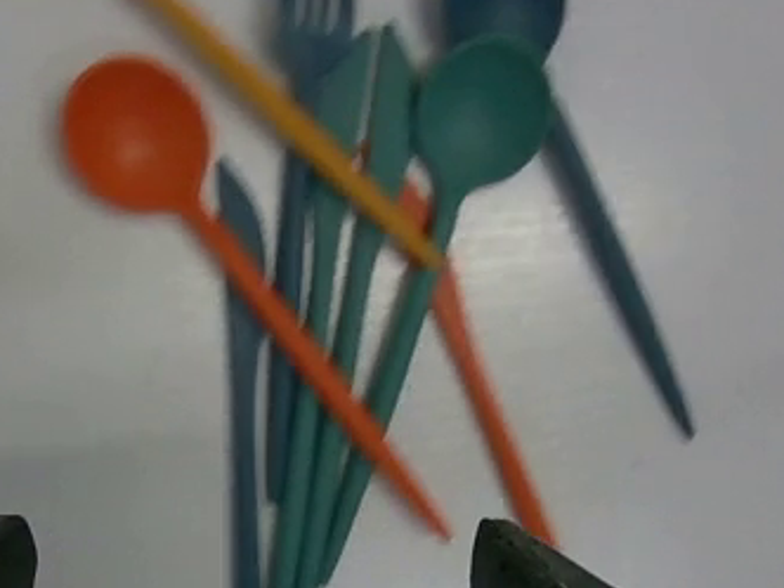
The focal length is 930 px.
<question>Treating the image as a 2D array with row 0 at the bottom, is the orange spoon at <131, 121> in a lower-numbered row than the blue fork at <315, 27>?</question>
<answer>yes</answer>
<question>If a vertical line is drawn on the image halfway between the orange spoon at <131, 121> and the blue fork at <315, 27>, is the blue fork at <315, 27> to its left or right?</question>
<answer>right</answer>
<question>Counting items across the picture from one side, which side, right or left, should you count from for the orange spoon at <131, 121> to be counted after the blue fork at <315, 27>?</question>
<answer>right</answer>
<question>Cropping in from just one edge, from which edge, bottom or top, would the orange spoon at <131, 121> survive longer than the blue fork at <315, 27>?</question>
<answer>top</answer>
